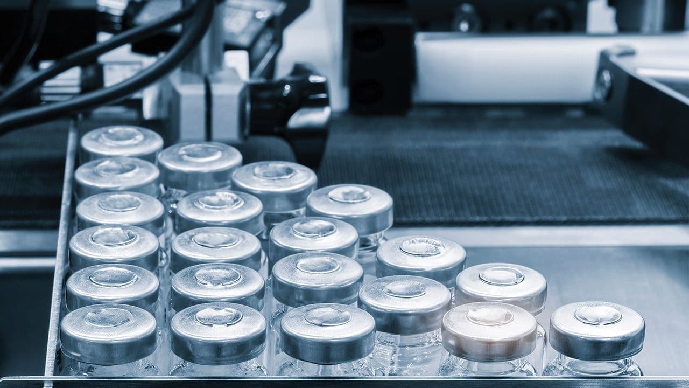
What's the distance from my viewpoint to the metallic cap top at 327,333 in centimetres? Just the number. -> 30
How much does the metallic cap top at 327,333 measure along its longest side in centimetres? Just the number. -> 2
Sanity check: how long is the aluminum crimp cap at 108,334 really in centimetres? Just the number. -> 2
